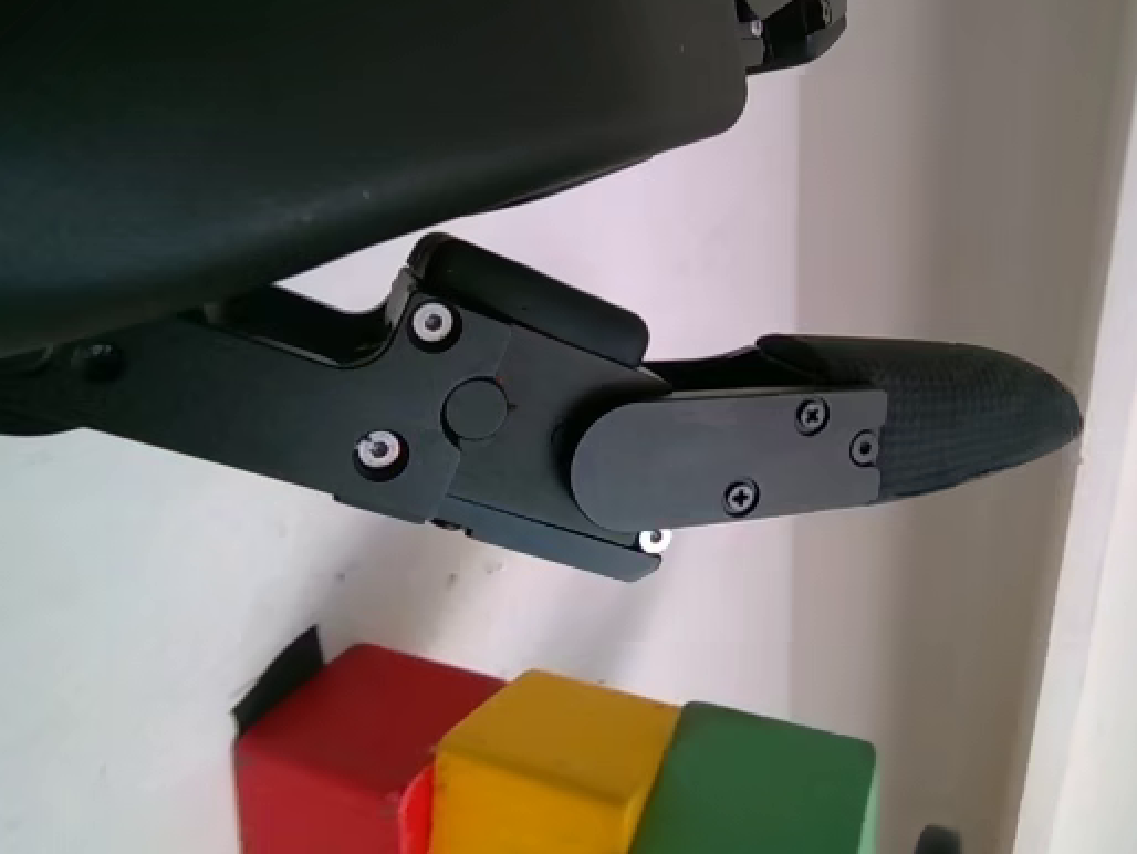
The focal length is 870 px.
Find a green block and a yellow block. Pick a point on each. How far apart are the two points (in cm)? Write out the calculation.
Green block: pixel (748, 786), depth: about 18.8 cm
Yellow block: pixel (547, 771), depth: about 18.7 cm
Difference in the image plane: about 4.4 cm
Depth difference = 18.8 - 18.7 = 0.1 cm
Total distance = sqrt(difference in the image plane^2 + depth difference^2) = sqrt(4.4^2 + 0.1^2) = 4.4 cm
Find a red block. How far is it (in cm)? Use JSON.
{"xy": [335, 764], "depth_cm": 19.1}
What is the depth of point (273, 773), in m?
0.193
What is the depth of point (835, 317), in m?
0.583
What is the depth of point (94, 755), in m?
0.165
